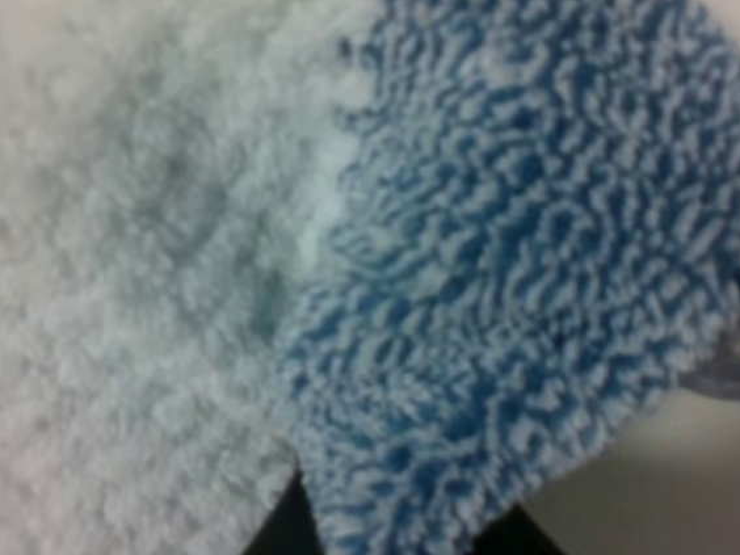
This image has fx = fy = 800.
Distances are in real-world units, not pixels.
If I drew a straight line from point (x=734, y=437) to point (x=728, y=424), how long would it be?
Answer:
0.2 centimeters
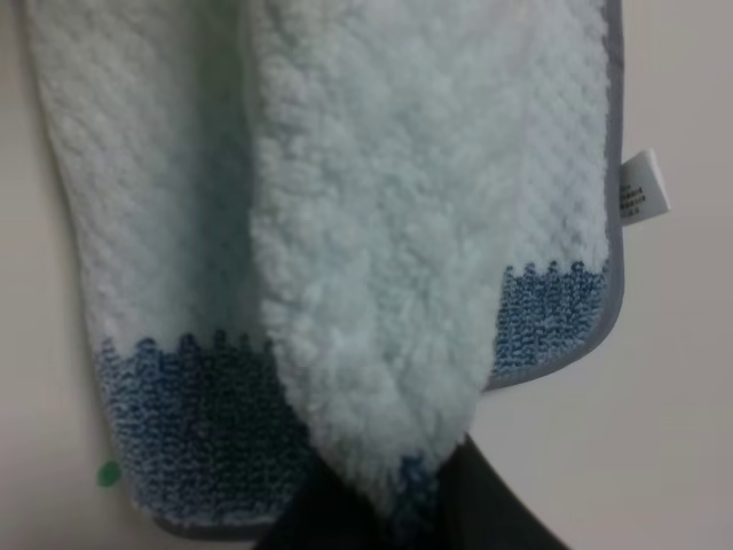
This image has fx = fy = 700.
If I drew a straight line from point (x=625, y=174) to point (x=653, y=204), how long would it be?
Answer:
1.4 centimeters
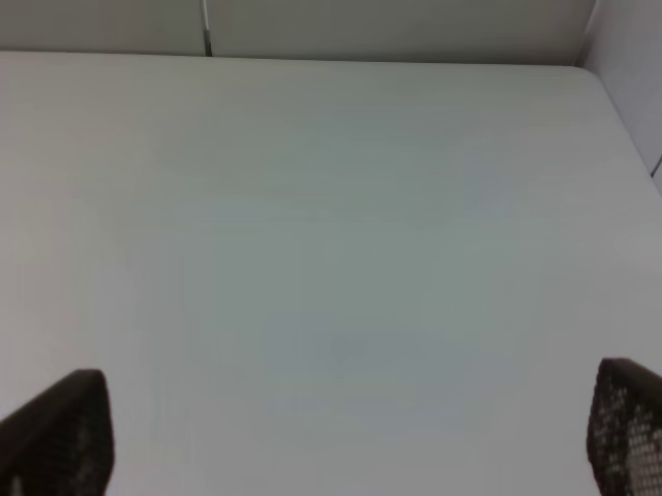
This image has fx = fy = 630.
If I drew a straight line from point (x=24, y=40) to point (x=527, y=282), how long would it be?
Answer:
55.3 centimeters
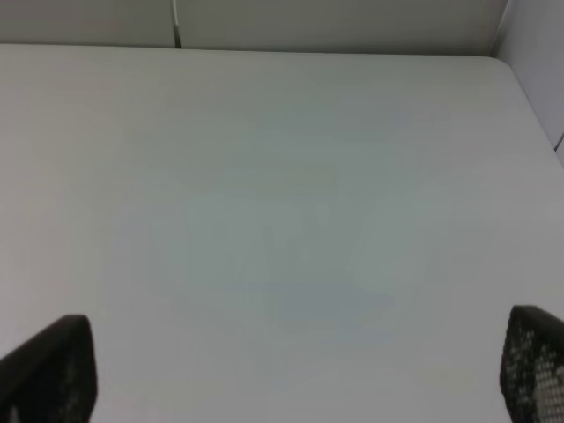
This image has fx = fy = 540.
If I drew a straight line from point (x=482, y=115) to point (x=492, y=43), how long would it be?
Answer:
16.7 centimeters
